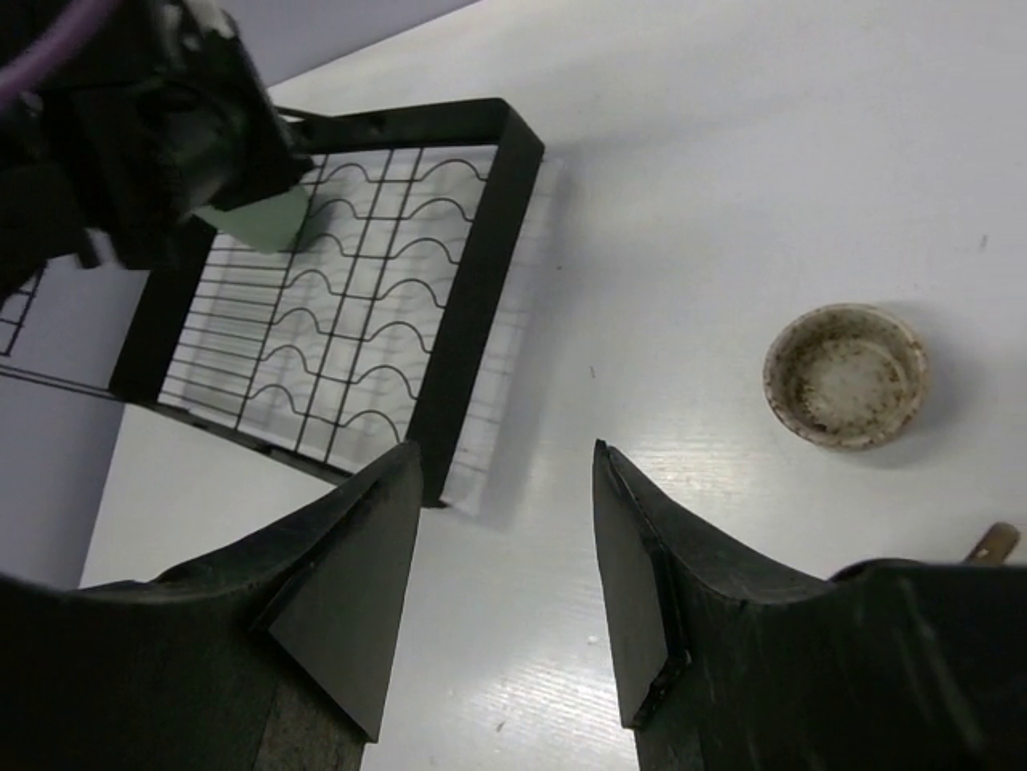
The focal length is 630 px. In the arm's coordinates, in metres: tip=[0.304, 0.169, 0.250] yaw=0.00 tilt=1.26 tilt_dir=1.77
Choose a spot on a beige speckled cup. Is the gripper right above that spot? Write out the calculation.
Beige speckled cup: at (846, 368)
Where the gripper would land: (755, 537)
Error right in the image ~ 0.058 m
Error up in the image ~ 0.084 m
Image right, in the arm's axes = (cos(yaw), sin(yaw)) = (cos(0.00), sin(0.00)) = (1.000, 0.000)
Image up, in the arm's axes = (-sin(yaw), cos(yaw)) = (0.000, 1.000)
Move = error right * image right + error up * image up = 0.058 * (1.000, 0.000) + 0.084 * (0.000, 1.000) = (0.058, 0.084) m
New position = tip + move = (0.304, 0.169) + (0.058, 0.084) = (0.362, 0.253) m
Distance to move = sqrt(0.058**2 + 0.084**2) = 0.102 m
Lined up (within 0.02 m)? 0.102 >= 0.02, so no
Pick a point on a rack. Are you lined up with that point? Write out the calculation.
Rack: at (332, 349)
Where the gripper would land: (755, 537)
Error right in the image ~ -0.320 m
Error up in the image ~ 0.166 m
Image right, in the arm's axes = (cos(yaw), sin(yaw)) = (cos(0.00), sin(0.00)) = (1.000, 0.000)
Image up, in the arm's axes = (-sin(yaw), cos(yaw)) = (0.000, 1.000)
Move = error right * image right + error up * image up = -0.320 * (1.000, 0.000) + 0.166 * (0.000, 1.000) = (-0.320, 0.166) m
New position = tip + move = (0.304, 0.169) + (-0.320, 0.166) = (-0.016, 0.335) m
Distance to move = sqrt((-0.320)**2 + 0.166**2) = 0.360 m
Lined up (within 0.02 m)? 0.360 >= 0.02, so no
